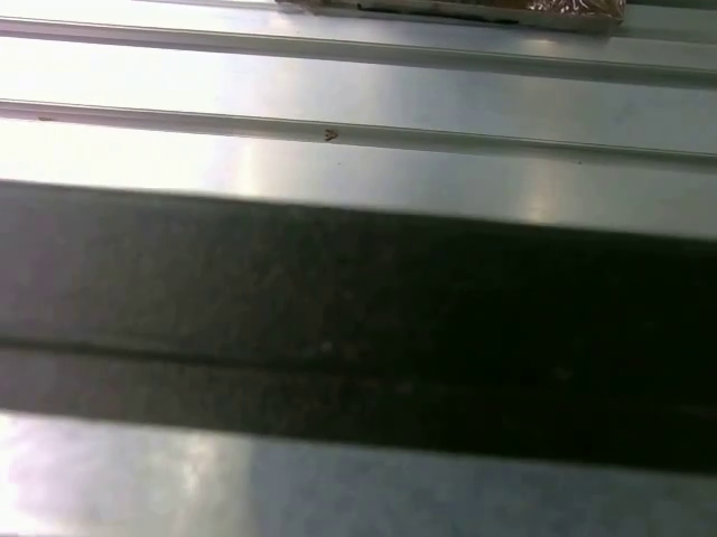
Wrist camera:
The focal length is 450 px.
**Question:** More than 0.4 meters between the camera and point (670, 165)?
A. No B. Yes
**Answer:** A

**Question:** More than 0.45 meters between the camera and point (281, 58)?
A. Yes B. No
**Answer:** B

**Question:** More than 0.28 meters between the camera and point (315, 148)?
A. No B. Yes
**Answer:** A

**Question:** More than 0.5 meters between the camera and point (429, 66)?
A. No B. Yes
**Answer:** A

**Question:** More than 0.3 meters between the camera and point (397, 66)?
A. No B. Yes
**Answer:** A

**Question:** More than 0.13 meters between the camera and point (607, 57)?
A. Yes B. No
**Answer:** A

